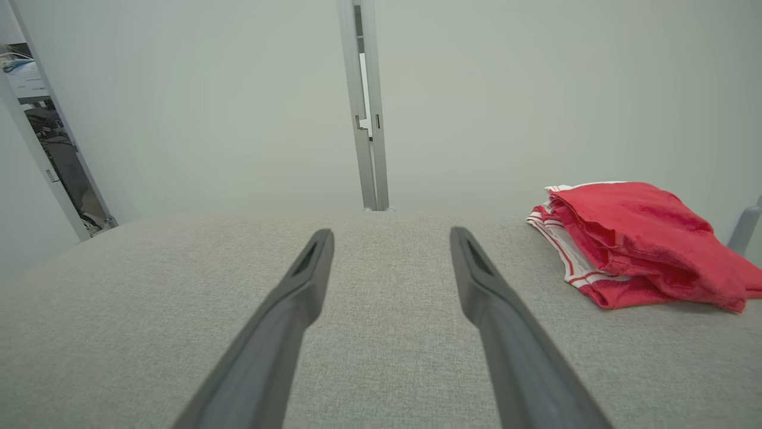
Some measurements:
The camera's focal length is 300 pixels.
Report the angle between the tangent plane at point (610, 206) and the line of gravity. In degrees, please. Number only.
82
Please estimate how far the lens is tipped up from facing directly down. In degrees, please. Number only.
62
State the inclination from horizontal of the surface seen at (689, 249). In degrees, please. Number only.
34
